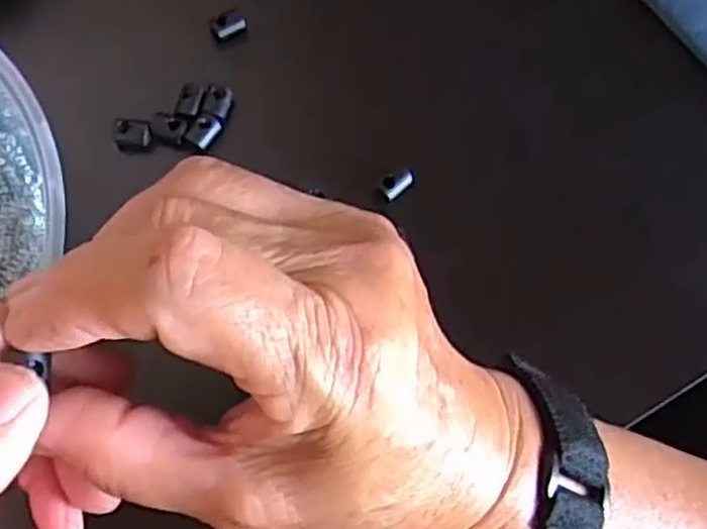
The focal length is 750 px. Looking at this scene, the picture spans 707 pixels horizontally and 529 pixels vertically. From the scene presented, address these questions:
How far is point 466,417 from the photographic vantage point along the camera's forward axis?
19.1cm

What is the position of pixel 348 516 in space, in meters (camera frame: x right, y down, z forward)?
(-0.001, 0.058, 0.172)

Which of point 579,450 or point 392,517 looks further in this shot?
point 579,450

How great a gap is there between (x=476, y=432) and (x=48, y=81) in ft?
0.789

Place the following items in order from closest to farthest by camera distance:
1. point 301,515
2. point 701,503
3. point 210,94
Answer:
point 301,515 < point 701,503 < point 210,94

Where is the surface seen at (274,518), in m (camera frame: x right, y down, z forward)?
(-0.018, 0.057, 0.170)

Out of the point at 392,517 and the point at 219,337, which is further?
the point at 392,517

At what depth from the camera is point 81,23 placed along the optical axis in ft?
1.104

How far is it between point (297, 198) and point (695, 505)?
0.544 feet

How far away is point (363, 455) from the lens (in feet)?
0.523

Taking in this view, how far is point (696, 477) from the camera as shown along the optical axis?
25.3 cm

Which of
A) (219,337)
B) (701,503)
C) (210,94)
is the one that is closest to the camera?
(219,337)

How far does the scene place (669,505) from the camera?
23.5 centimetres

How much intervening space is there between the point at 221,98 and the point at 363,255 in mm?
182

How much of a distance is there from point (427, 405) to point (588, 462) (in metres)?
0.075

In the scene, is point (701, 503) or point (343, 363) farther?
point (701, 503)

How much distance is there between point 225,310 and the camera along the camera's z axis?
5.34 inches

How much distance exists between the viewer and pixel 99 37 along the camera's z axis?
0.335m

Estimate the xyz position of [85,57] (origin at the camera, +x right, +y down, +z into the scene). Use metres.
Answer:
(-0.118, -0.091, 0.331)

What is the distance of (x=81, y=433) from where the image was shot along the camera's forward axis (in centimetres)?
17.0

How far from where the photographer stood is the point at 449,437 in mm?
183

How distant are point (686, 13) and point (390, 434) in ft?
0.843

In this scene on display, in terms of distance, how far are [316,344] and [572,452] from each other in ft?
0.353
